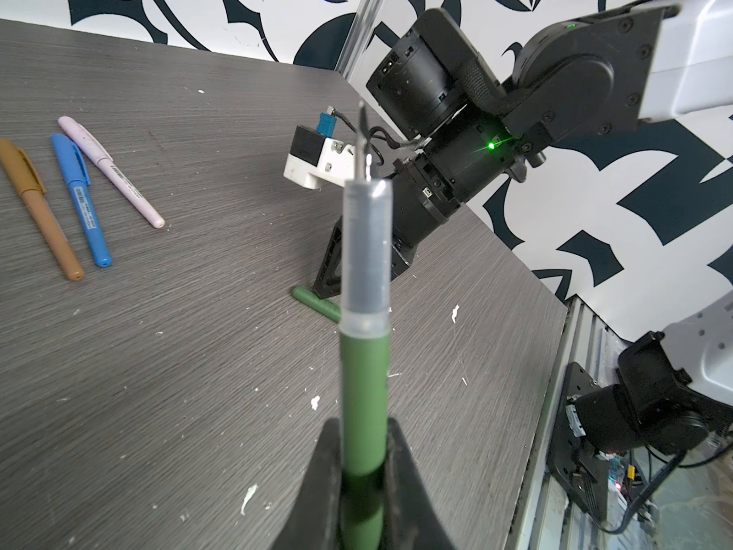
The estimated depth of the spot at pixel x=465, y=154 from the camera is 22.8 centimeters.
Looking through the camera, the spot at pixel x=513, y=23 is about 57.6 centimeters away.
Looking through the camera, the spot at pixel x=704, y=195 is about 51.0 centimeters away.
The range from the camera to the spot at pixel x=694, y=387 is 29.8 centimeters.
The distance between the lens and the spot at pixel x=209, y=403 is 22.3 centimeters.
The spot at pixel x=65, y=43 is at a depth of 34.7 centimeters.
